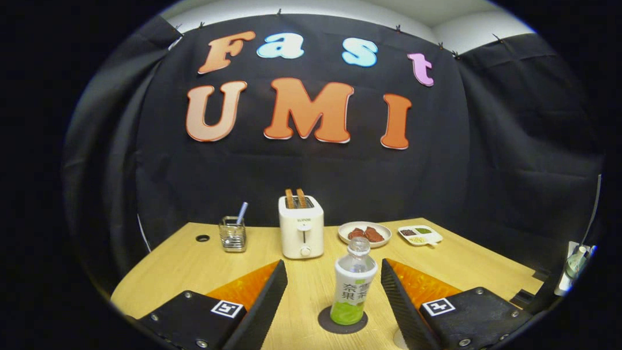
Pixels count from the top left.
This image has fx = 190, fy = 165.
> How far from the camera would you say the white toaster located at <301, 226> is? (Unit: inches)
18.5
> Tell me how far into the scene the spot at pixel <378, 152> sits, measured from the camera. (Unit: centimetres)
80.4
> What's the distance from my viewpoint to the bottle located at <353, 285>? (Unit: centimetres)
19.6
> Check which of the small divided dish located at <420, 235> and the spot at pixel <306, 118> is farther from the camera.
spot at pixel <306, 118>
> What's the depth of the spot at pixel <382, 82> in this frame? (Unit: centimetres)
78.2
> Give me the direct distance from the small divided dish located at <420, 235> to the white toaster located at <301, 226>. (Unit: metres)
0.471
